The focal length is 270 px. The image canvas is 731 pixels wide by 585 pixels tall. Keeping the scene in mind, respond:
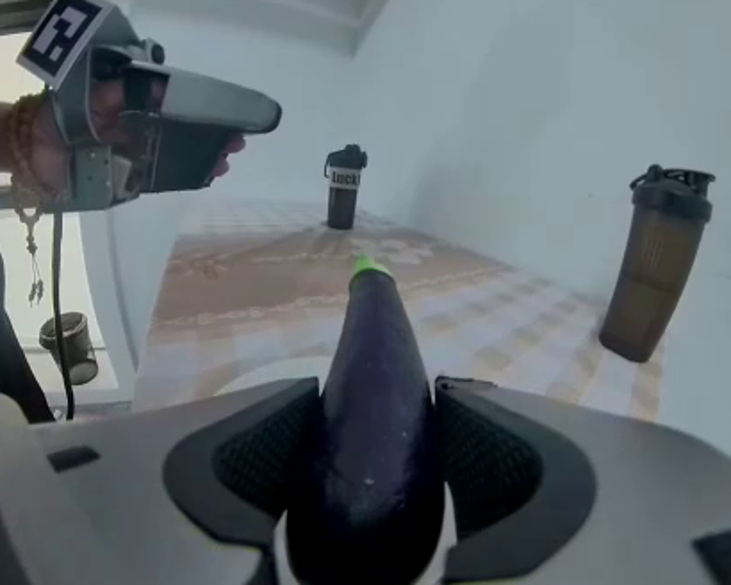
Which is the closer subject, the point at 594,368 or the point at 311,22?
the point at 594,368

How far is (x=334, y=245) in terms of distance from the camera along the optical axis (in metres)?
0.541

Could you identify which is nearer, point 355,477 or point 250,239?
point 355,477

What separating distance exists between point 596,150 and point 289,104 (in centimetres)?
107.7

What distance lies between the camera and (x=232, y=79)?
0.780 metres

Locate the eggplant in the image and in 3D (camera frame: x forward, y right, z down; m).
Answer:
(377,334), at (0.115, 0.005, 0.018)

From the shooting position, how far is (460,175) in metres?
0.615

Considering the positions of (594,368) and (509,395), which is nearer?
(509,395)

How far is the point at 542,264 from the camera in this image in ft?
1.591

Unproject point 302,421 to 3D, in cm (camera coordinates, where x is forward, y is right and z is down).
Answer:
(9.5, -2.3, 4.8)

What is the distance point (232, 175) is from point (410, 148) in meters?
0.702

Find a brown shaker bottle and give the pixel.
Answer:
[657,263]

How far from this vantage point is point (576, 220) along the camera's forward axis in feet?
1.345

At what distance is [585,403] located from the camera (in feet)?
0.609

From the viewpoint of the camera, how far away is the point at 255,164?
96.8cm

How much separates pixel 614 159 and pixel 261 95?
0.546 meters

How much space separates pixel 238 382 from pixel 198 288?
18.5 cm

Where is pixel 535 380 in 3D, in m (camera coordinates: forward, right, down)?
(0.216, 0.150, 0.083)

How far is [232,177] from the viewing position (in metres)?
0.943
